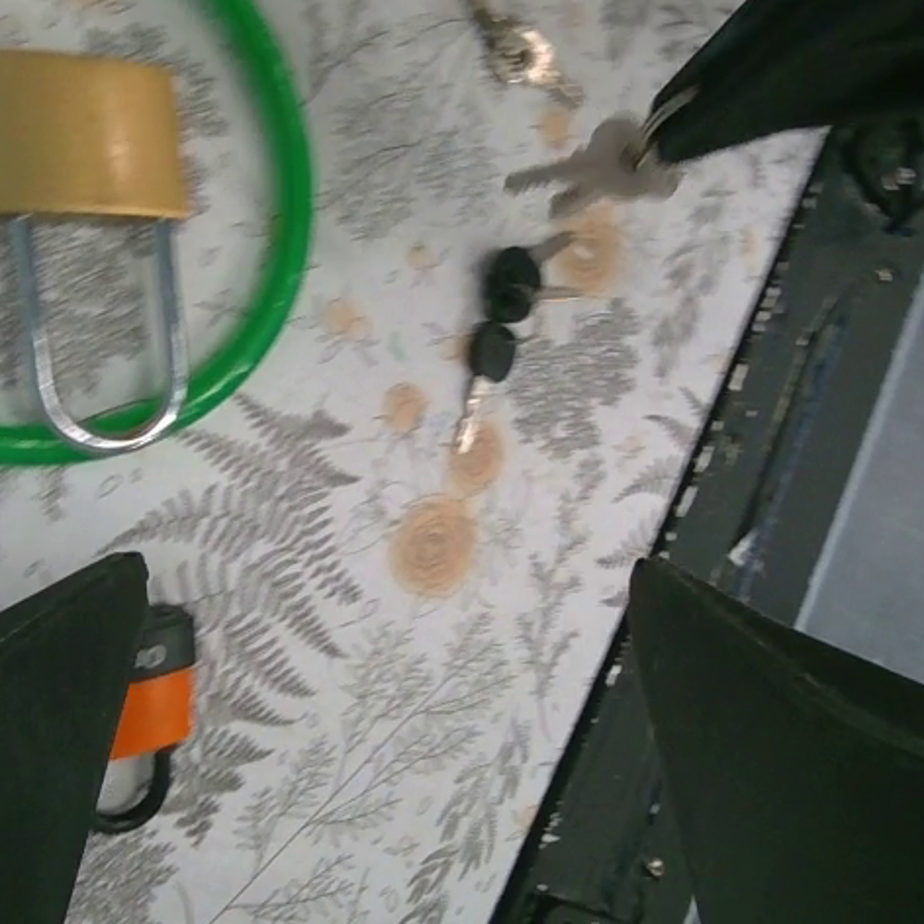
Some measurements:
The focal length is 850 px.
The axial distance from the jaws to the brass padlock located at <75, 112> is one hundred forty-seven millimetres.
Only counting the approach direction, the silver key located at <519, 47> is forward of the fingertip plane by two hundred sixty-four millimetres.
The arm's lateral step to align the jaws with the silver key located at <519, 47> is fifty millimetres to the right.
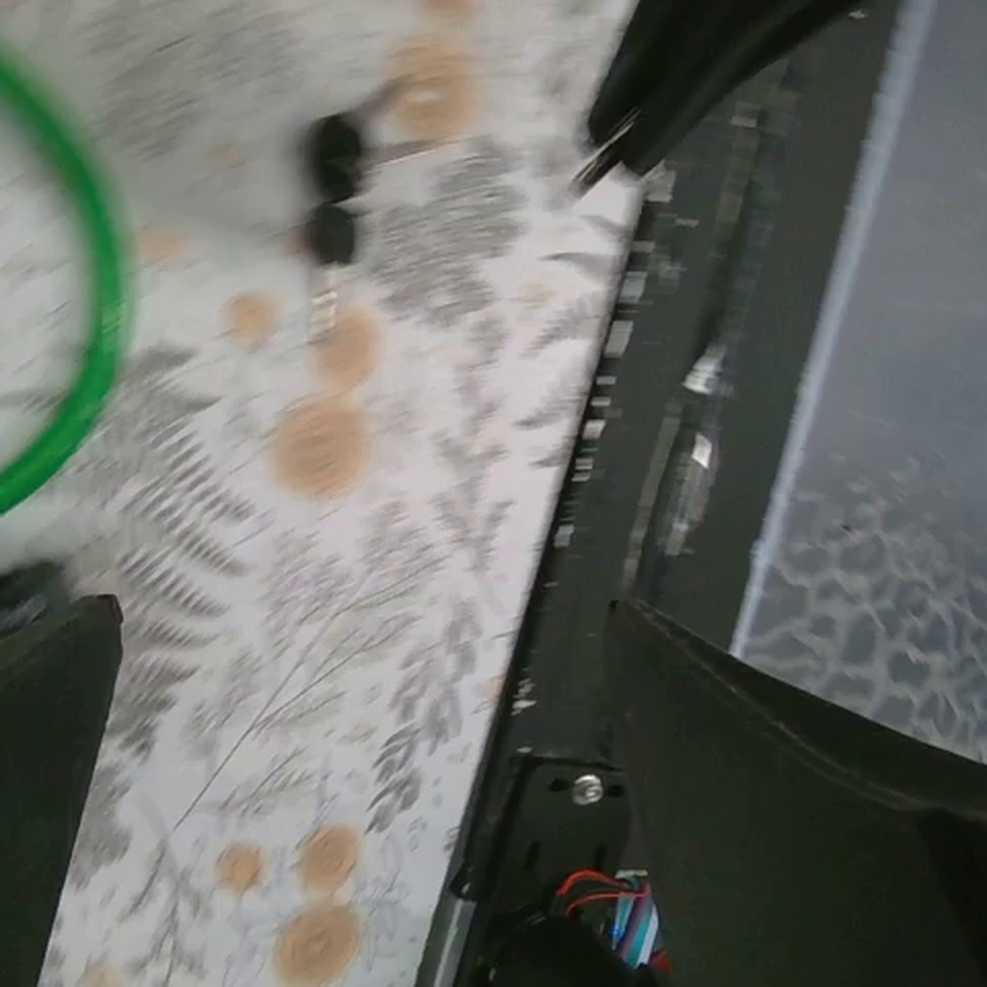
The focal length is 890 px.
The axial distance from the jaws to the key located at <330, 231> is two hundred eleven millimetres.
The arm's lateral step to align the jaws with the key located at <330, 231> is fifteen millimetres to the left.
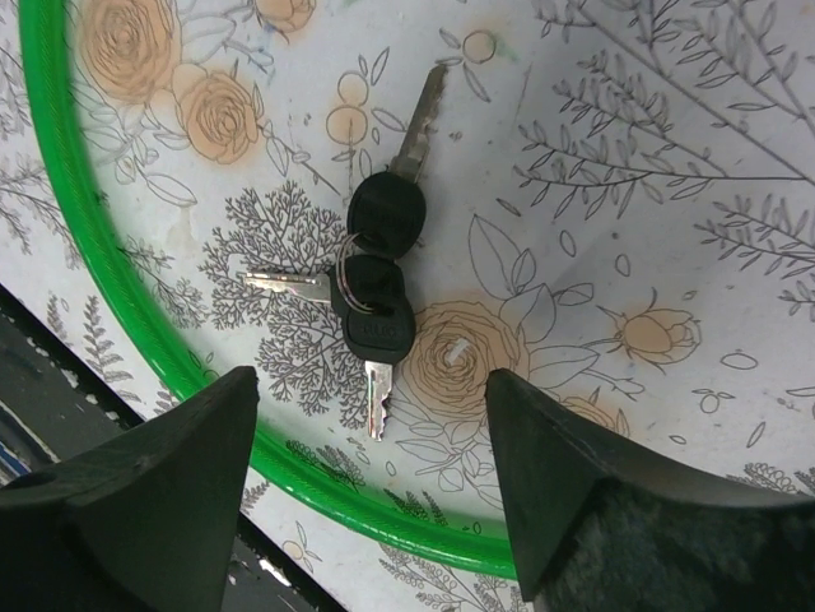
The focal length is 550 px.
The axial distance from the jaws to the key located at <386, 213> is forty millimetres.
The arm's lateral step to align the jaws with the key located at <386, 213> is four millimetres to the right.
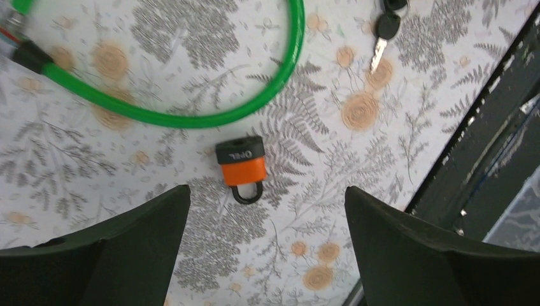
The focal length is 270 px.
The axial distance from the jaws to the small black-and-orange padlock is eighty-four millimetres.
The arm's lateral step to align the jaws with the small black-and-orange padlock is twenty-eight millimetres to the left.
